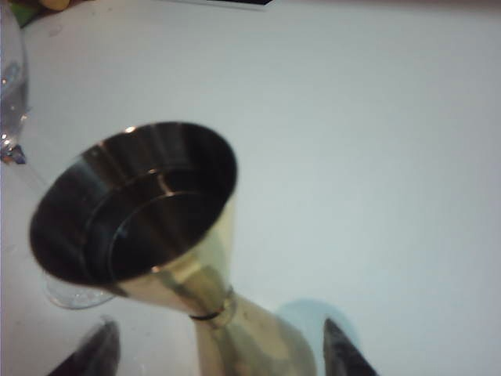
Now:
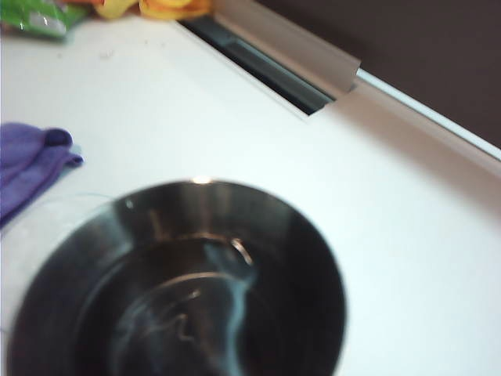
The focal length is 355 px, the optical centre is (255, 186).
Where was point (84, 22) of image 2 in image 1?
[36, 19]
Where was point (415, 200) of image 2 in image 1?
[401, 26]
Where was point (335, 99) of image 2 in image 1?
out of view
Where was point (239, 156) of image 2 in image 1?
[190, 55]
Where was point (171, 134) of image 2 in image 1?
[118, 61]
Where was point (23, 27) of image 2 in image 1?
out of view
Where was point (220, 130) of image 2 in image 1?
[169, 44]
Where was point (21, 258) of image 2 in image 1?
out of view
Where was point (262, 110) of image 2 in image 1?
[213, 17]
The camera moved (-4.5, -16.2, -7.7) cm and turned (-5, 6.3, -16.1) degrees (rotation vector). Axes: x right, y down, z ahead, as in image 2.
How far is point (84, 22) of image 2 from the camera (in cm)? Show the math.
Match in image 1: (36, 19)
Lens distortion: small
With the camera's turn undone = (36, 19) rotated by (5, -6.3, 16.1) degrees = (33, -103)
Disparity in y = -103 − 22 = -125 px
Pixels from centre = -103 − 186 = -289 px
Depth = (focal length × move down − pixels from centre × move ahead) / disparity = (355 × (-16.2) − (-289) × (-7.7)) / (-125) = (-5751 − 2225.3) / (-125) = -7976.3 / (-125) = 63.8 cm
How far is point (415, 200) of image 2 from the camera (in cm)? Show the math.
Match in image 1: (401, 26)
Lens distortion: small
With the camera's turn undone = (401, 26) rotated by (5, -6.3, 16.1) degrees = (404, 38)
Disparity in y = 38 − 200 = -162 px
Pixels from centre = 38 − 186 = -148 px
Depth = (focal length × move down − pixels from centre × move ahead) / disparity = (355 × (-16.2) − (-148) × (-7.7)) / (-162) = (-5751 − 1139.6) / (-162) = -6890.6 / (-162) = 42.5 cm
